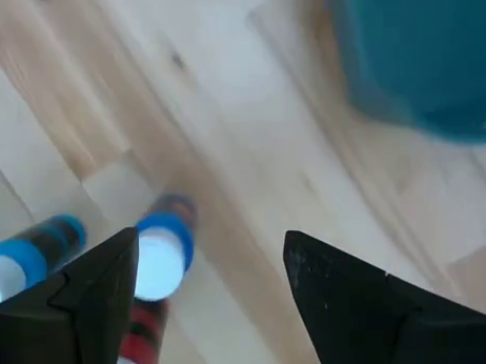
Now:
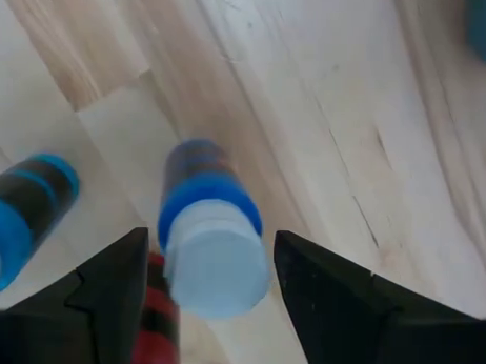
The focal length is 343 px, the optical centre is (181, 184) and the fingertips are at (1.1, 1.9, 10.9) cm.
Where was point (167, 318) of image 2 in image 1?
[152, 330]
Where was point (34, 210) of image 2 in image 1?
[50, 249]
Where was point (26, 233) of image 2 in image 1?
[44, 264]
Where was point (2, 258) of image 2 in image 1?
[27, 278]
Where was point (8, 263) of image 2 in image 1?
[32, 282]
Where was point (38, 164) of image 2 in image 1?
[55, 220]
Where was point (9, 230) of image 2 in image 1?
[33, 261]
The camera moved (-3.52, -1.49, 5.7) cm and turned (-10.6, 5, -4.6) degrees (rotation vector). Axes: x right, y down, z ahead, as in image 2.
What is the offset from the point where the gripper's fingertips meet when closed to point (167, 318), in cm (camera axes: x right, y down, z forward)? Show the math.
Same point in image 1: (152, 330)
Lens distortion: small
Corrected for the turn = (152, 330) rotated by (10.6, -5, 4.6) degrees = (115, 257)
Parallax in y = 257 - 318 = -61 px
Pixels from centre = 257 - 184 = 73 px
Depth = (focal length · move down - pixels from centre · move ahead) / parallax = (343 · (-1.49) - 73 · 5.7) / (-61) = (-511.07 - 416.1) / (-61) = -927.17 / (-61) = 15.2 cm
Right of the camera = (x - centre x) · depth / focal length = (167 - 181) · 15.2 / 343 = -0.6 cm
Down from the camera = (y - centre y) · depth / focal length = (318 - 184) · 15.2 / 343 = 5.9 cm
Offset = (right, down, depth) - fingertips = (-0.6, 5.9, 15.2) - (1.1, 1.9, 10.9) = (-1.7, 4.0, 4.3) cm
Would closing now pinch that exact spot? no
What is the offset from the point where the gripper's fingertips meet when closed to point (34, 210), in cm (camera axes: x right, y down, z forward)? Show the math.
Same point in image 1: (50, 249)
Lens distortion: small
Corrected for the turn = (50, 249) rotated by (10.6, -5, 4.6) degrees = (14, 174)
Parallax in y = 174 - 210 = -36 px
Pixels from centre = 174 - 184 = -10 px
Depth = (focal length · move down - pixels from centre · move ahead) / parallax = (343 · (-1.49) - (-10) · 5.7) / (-36) = (-511.07 - (-57)) / (-36) = -454.07 / (-36) = 12.6 cm
Right of the camera = (x - centre x) · depth / focal length = (34 - 181) · 12.6 / 343 = -5.4 cm
Down from the camera = (y - centre y) · depth / focal length = (210 - 184) · 12.6 / 343 = 1.0 cm
Offset = (right, down, depth) - fingertips = (-5.4, 1.0, 12.6) - (1.1, 1.9, 10.9) = (-6.5, -0.9, 1.7) cm
Would closing now pinch that exact spot? no
